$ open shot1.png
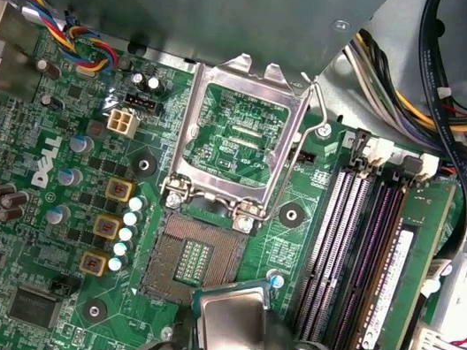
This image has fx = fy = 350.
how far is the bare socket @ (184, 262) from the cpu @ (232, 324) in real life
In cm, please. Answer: 3.6 centimetres
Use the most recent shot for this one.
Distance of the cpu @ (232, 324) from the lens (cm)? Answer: 15.7 centimetres
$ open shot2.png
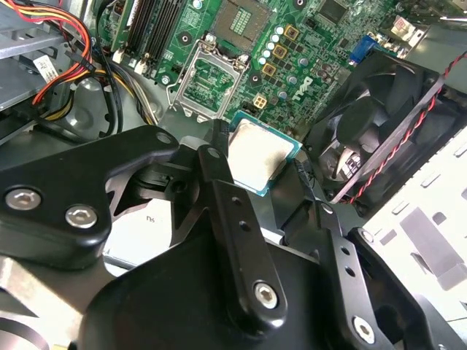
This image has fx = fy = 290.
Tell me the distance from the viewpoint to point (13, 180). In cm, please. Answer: 6.4 centimetres
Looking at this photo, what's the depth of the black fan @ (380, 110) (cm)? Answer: 18.6 centimetres
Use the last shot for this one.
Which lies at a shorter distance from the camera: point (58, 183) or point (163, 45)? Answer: point (58, 183)
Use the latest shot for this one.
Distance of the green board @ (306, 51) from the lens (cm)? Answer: 26.8 centimetres
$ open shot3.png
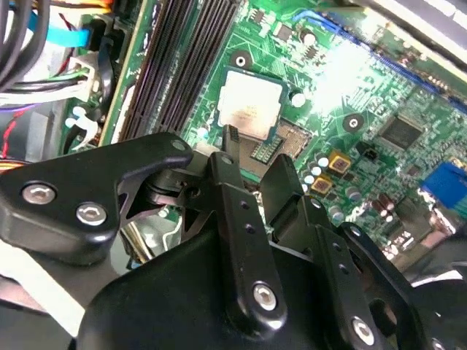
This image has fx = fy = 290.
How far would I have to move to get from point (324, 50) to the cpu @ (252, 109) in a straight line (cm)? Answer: 4.8 centimetres
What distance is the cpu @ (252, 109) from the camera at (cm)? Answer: 16.0 centimetres
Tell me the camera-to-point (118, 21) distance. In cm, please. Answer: 14.2 centimetres
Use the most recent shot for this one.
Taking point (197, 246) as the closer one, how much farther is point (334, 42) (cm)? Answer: 7.3 centimetres
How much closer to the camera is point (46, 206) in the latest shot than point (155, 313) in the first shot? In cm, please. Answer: 10.5 centimetres
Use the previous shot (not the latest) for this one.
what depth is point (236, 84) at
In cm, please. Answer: 27.8 centimetres
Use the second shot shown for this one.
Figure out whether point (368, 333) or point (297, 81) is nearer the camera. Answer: point (368, 333)
